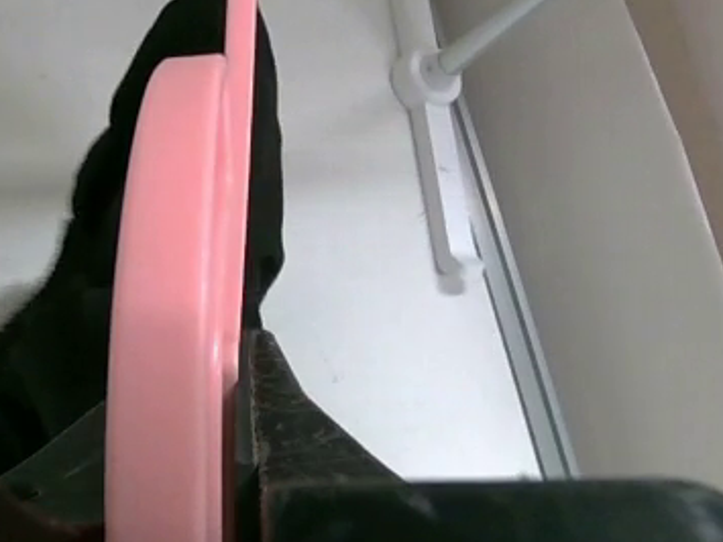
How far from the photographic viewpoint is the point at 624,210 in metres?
0.701

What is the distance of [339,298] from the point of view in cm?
61.5

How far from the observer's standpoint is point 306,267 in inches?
23.85

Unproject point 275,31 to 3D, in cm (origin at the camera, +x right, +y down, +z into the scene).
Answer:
(-7.1, -19.8, 65.3)

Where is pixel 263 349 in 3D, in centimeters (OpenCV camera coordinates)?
(-1.6, 1.2, 12.7)

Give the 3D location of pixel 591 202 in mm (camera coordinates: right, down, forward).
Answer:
(196, -59, 720)

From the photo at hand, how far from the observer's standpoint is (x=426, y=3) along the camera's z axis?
0.737m

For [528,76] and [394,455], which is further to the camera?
[528,76]

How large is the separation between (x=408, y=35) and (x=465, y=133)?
0.365ft

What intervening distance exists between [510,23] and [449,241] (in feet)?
0.581

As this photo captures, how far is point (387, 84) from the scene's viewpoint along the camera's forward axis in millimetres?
711

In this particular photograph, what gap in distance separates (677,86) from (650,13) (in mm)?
71

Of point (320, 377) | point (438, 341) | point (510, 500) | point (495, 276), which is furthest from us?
point (495, 276)

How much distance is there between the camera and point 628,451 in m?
0.716

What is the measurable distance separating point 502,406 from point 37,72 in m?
0.448

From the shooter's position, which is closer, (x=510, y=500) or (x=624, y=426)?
(x=510, y=500)

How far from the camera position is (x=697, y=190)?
2.207ft

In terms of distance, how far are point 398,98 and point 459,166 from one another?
0.081m

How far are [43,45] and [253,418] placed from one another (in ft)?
1.669

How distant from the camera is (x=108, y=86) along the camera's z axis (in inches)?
21.55

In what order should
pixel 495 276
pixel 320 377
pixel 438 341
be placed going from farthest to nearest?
pixel 495 276 → pixel 438 341 → pixel 320 377

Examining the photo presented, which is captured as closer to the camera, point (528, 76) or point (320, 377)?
point (320, 377)

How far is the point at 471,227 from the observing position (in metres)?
0.701
